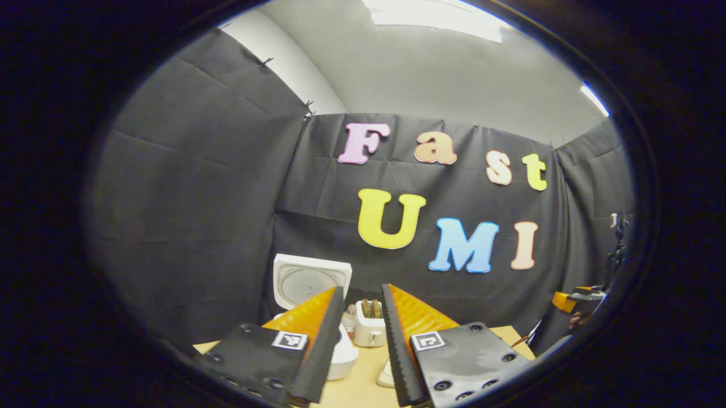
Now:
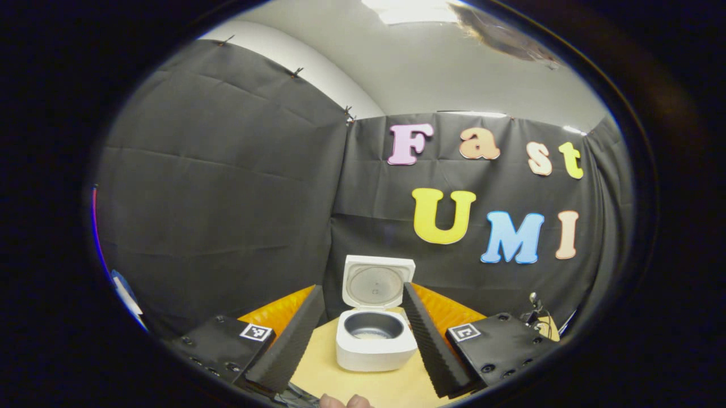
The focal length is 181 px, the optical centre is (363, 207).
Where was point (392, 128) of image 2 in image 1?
[348, 125]
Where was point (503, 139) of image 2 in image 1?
[463, 145]
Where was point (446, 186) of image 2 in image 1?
[395, 189]
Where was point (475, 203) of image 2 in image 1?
[424, 208]
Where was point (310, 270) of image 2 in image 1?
[248, 268]
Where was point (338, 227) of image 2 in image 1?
[280, 224]
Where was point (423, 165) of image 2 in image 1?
[374, 166]
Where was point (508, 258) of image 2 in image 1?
[458, 267]
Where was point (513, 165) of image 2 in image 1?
[469, 172]
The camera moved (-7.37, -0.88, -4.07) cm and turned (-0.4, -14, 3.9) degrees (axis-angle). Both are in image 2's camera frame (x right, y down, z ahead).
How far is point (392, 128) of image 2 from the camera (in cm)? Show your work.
In image 1: (348, 125)
Lens distortion: too large to triangulate
Depth by eye ~ 121.0 cm
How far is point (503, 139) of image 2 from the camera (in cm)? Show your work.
In image 1: (463, 145)
Lens distortion: too large to triangulate
Depth by eye ~ 81.0 cm
